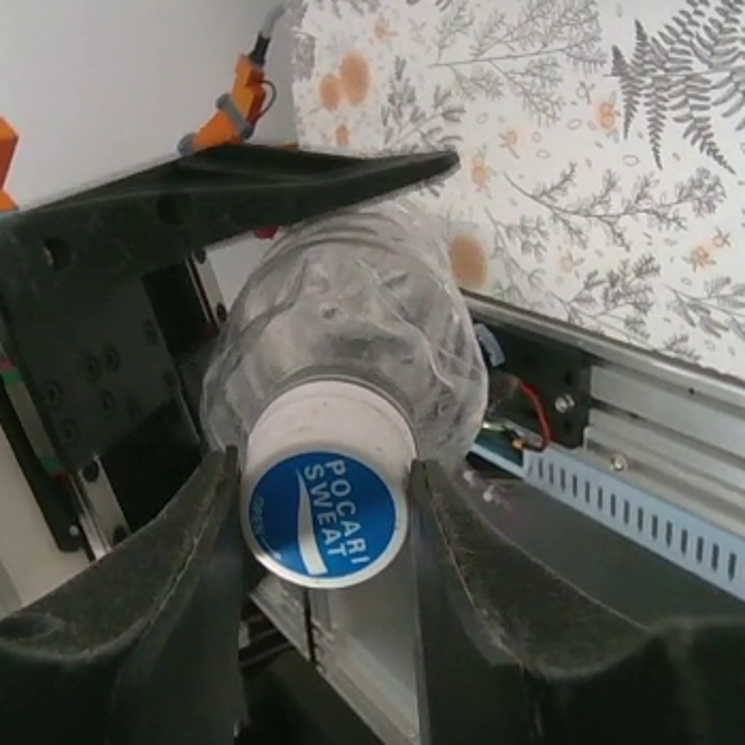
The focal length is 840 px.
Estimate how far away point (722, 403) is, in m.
0.46
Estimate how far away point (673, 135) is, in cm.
43.8
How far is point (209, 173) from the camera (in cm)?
23.3
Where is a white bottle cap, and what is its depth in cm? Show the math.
Location: (328, 445)
Edge pixels: (244, 477), (405, 491)
Apparent size = √((405 − 244)² + (491 − 477)²) = 162 px
True size ≈ 2.6 cm
Distance from the camera = focal length × true size / apparent size = 840 × 2.6 / 162 = 13.5 cm
